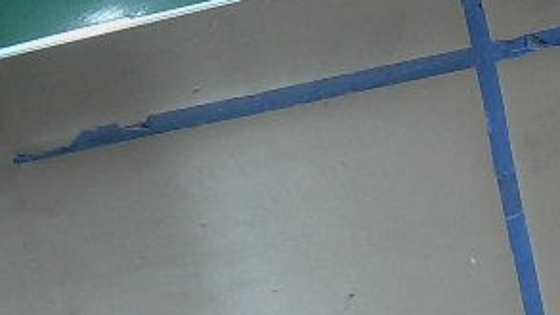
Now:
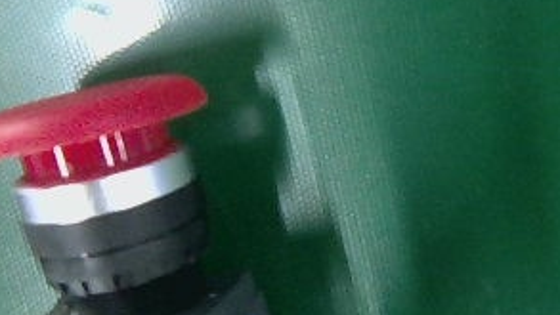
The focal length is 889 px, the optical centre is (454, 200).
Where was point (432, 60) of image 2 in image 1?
out of view
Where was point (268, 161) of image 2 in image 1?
out of view
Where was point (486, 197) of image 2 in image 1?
out of view
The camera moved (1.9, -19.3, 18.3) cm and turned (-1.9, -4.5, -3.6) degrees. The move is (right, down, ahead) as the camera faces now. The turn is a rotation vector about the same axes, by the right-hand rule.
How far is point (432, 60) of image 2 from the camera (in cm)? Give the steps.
Same point in image 1: out of view, so can't triangulate
Depth ~ 15.6 cm
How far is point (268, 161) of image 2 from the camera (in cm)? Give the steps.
Same point in image 1: out of view, so can't triangulate
Depth ~ 16.4 cm
